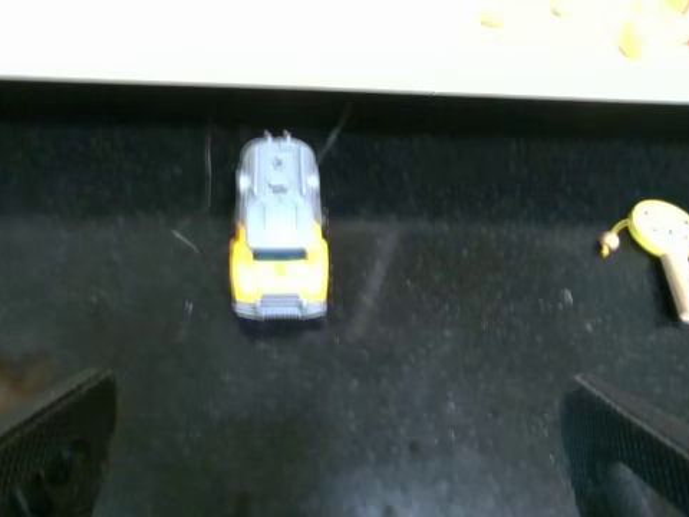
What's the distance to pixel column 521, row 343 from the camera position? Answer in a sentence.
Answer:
Pixel column 521, row 343 appears at a camera distance of 12.6 inches.
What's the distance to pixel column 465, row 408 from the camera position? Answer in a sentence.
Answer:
Pixel column 465, row 408 appears at a camera distance of 11.4 inches.
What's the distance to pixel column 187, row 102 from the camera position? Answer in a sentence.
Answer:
Pixel column 187, row 102 appears at a camera distance of 15.9 inches.
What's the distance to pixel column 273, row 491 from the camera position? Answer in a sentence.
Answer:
Pixel column 273, row 491 appears at a camera distance of 9.9 inches.
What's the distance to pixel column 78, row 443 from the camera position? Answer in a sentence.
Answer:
Pixel column 78, row 443 appears at a camera distance of 3.2 inches.
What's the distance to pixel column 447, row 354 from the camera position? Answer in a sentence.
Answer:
Pixel column 447, row 354 appears at a camera distance of 12.2 inches.
